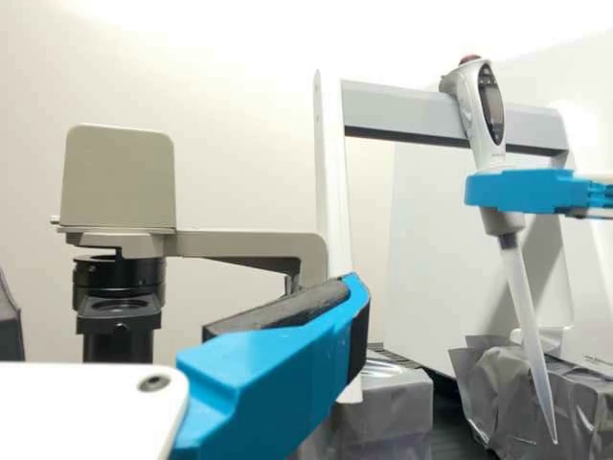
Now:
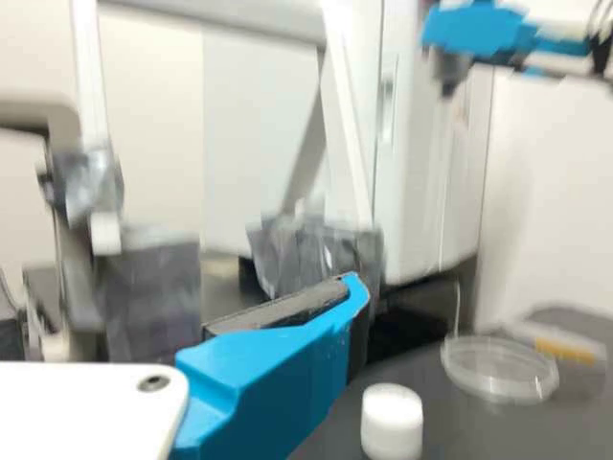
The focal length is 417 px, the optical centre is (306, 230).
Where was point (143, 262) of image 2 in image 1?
[375, 410]
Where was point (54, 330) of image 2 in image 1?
hidden
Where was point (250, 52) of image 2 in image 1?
[453, 155]
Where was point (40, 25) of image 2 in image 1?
[241, 129]
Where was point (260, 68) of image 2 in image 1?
[465, 172]
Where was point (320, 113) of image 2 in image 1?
[548, 225]
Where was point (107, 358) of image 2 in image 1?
out of view
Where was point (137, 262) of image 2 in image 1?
[370, 410]
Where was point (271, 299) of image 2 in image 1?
[480, 441]
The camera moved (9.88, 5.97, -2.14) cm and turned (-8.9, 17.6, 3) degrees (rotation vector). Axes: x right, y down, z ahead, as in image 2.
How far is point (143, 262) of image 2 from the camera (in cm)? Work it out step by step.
In image 1: (375, 410)
Lens distortion: small
Without the rotation = (375, 410) rotated by (8.9, -17.6, -3) degrees = (253, 336)
Disparity in x = 253 − 143 = 110 px
Pixels from centre = 253 − 306 = -53 px
Depth = (focal length × move right − pixels from centre × move ahead) ÷ disparity = (417 × 9.88 − (-53) × (-2.14)) ÷ 110 = (4119.96 − 113.42) ÷ 110 = 4006.54 ÷ 110 = 36.4 cm
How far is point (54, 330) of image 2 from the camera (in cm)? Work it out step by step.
In image 1: hidden, so can't triangulate
Depth by eye ≈ 50.9 cm
